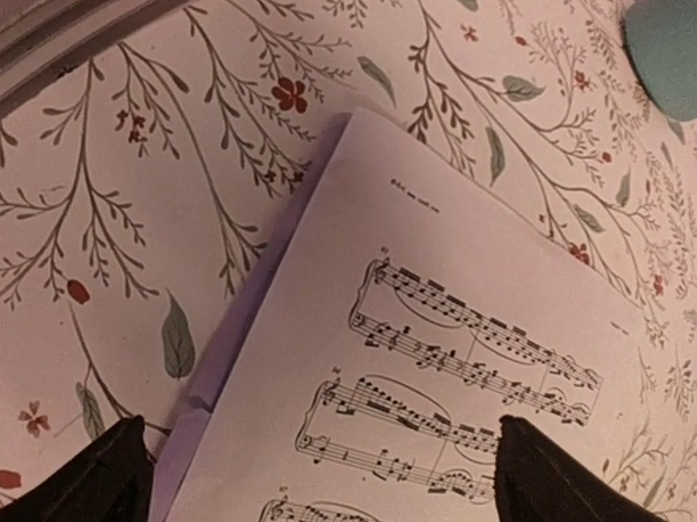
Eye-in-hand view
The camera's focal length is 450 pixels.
[INFO] required vertical gripper shift to the teal cup, wrist frame: 4 in up.
[INFO] the teal cup left or right of hand: Right.
[INFO] fingers to the page forward along the tool axis: 3 in.
[INFO] the page left/right of gripper: Right.
